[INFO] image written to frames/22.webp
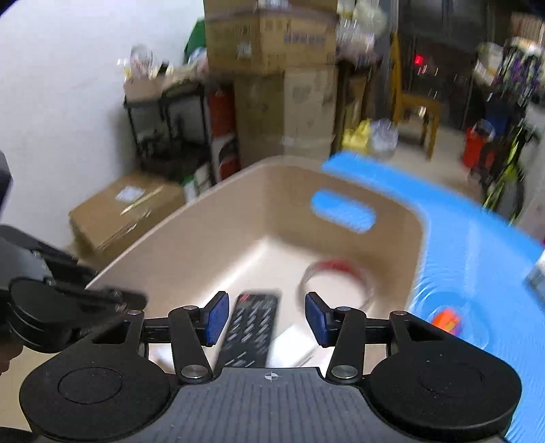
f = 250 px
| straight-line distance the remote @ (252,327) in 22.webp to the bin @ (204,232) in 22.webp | 10.8 centimeters |
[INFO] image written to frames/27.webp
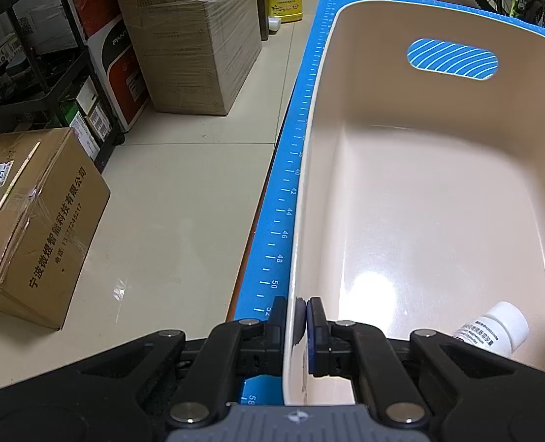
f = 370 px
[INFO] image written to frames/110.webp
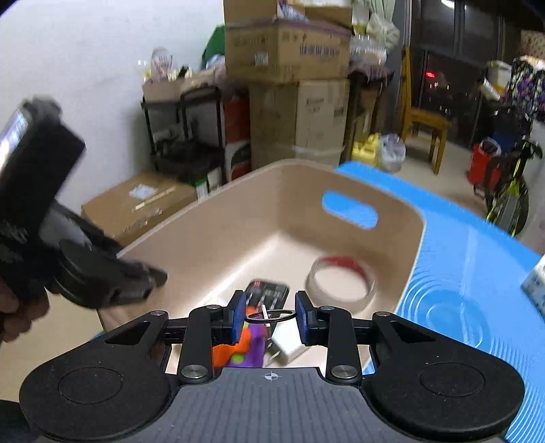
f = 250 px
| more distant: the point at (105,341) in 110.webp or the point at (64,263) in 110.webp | the point at (64,263) in 110.webp |
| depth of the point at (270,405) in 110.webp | 4.7 centimeters |
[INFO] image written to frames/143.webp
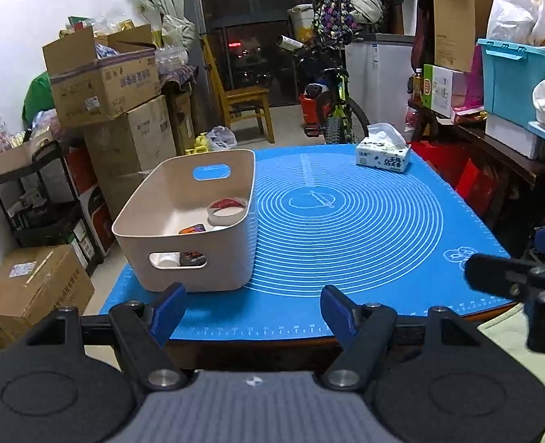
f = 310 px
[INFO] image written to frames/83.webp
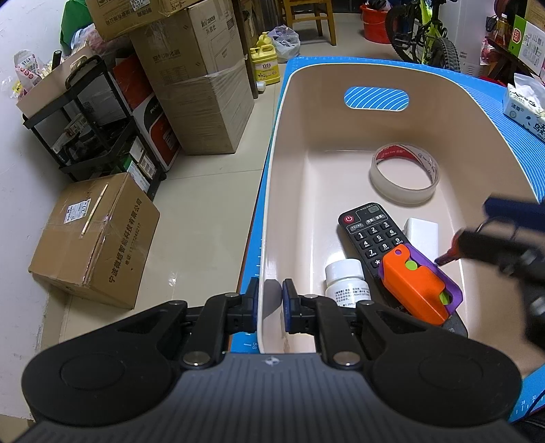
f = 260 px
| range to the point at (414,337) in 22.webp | 7.6 centimeters |
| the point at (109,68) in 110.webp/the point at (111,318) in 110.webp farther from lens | the point at (109,68) in 110.webp |
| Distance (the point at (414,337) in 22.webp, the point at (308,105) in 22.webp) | 96.9 centimeters |
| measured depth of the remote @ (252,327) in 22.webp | 23.8 centimeters |
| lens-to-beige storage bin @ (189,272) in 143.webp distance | 40.1 centimeters |
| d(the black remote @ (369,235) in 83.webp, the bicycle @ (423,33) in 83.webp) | 102.5 centimeters |
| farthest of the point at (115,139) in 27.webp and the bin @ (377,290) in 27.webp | the point at (115,139) in 27.webp |
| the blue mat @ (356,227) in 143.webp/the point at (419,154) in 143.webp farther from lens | the point at (419,154) in 143.webp |
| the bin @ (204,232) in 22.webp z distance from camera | 25.9 centimeters |
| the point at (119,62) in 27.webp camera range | 88.8 centimeters |
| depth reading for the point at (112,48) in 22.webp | 68.0 centimeters |
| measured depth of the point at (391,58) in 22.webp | 137.5 centimeters |
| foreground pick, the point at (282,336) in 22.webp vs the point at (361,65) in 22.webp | the point at (282,336) in 22.webp |
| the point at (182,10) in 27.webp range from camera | 74.5 centimeters |
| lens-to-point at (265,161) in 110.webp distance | 105.2 centimeters |
